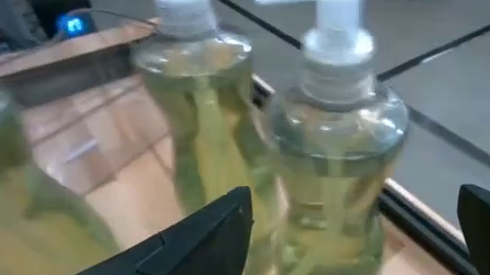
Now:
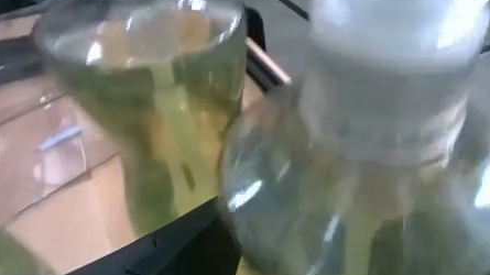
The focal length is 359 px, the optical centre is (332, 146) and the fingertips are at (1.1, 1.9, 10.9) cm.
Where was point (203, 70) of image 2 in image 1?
[227, 79]
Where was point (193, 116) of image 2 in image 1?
[218, 107]
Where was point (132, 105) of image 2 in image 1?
[184, 98]
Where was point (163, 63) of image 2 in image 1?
[202, 75]
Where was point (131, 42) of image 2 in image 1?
[185, 62]
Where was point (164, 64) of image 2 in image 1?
[203, 75]
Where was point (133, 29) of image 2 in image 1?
[187, 55]
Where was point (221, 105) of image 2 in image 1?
[236, 103]
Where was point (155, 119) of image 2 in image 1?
[195, 109]
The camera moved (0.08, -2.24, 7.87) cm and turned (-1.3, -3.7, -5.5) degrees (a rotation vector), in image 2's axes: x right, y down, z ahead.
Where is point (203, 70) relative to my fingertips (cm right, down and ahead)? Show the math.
Match in image 1: (227, 79)
Lens distortion: small
Corrected for the turn = (227, 79) rotated by (1.3, 3.7, 5.5) degrees = (258, 63)
Disparity in x = 258 - 203 = 55 px
Pixels from centre = 258 - 332 = -74 px
Depth = (focal length * move right - pixels from centre * move ahead) / disparity = (359 * 0.08 - (-74) * 7.87) / 55 = (28.72 - (-582.38)) / 55 = 611.1 / 55 = 11.1 cm
Right of the camera = (x - centre x) * depth / focal length = (203 - 332) * 11.1 / 359 = -4.0 cm
Down from the camera = (y - centre y) * depth / focal length = (70 - 146) * 11.1 / 359 = -2.3 cm
Offset = (right, down, depth) - fingertips = (-4.0, -2.3, 11.1) - (1.1, 1.9, 10.9) = (-5.1, -4.2, 0.2) cm
Is that point where the fingertips would close? no
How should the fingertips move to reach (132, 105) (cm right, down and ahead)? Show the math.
Match in image 1: (184, 98)
Lens distortion: small
Corrected for the turn = (184, 98) rotated by (1.3, 3.7, 5.5) degrees = (215, 78)
Disparity in x = 215 - 132 = 83 px
Pixels from centre = 215 - 332 = -117 px
Depth = (focal length * move right - pixels from centre * move ahead) / disparity = (359 * 0.08 - (-117) * 7.87) / 83 = (28.72 - (-920.79)) / 83 = 949.51 / 83 = 11.4 cm
Right of the camera = (x - centre x) * depth / focal length = (132 - 332) * 11.4 / 359 = -6.4 cm
Down from the camera = (y - centre y) * depth / focal length = (105 - 146) * 11.4 / 359 = -1.3 cm
Offset = (right, down, depth) - fingertips = (-6.4, -1.3, 11.4) - (1.1, 1.9, 10.9) = (-7.5, -3.2, 0.5) cm
Is that point where the fingertips would close? no
